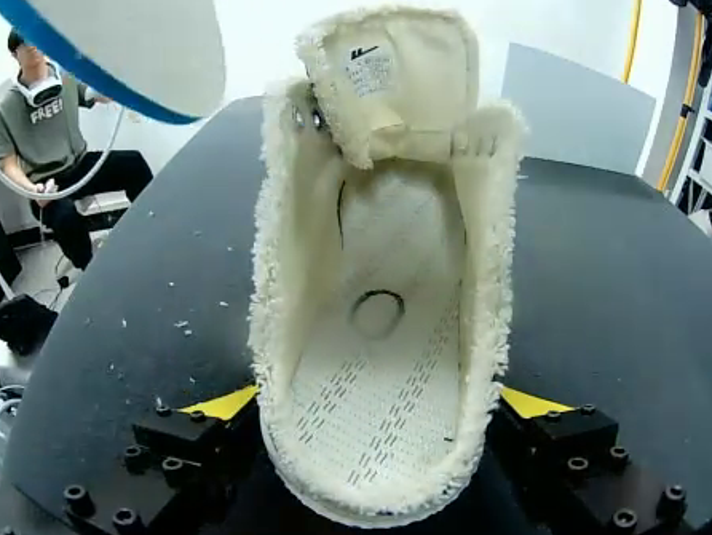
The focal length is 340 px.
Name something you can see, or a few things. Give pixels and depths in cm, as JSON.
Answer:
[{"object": "shoe", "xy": [379, 356], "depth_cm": 12.7}]

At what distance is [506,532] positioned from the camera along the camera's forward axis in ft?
0.262

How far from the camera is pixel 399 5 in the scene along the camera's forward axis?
11.6cm

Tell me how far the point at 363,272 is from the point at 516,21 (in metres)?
1.684

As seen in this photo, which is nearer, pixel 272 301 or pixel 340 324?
pixel 272 301

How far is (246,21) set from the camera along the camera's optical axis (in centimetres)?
109.3

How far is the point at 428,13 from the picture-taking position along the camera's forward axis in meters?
0.116

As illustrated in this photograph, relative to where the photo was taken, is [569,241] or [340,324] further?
[569,241]

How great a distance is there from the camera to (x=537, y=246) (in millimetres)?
215

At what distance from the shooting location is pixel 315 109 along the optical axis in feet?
0.424

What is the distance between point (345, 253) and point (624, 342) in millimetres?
170

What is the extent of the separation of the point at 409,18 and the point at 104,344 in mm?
219

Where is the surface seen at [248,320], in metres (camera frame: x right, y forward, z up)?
(-0.053, 0.157, -0.025)

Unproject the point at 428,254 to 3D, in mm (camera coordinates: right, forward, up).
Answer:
(39, 179, 7)

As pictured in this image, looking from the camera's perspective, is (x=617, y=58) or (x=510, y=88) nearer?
(x=510, y=88)

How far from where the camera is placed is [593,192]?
12.10 inches

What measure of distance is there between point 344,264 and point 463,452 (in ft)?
0.375

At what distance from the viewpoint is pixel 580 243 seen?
22.2 centimetres
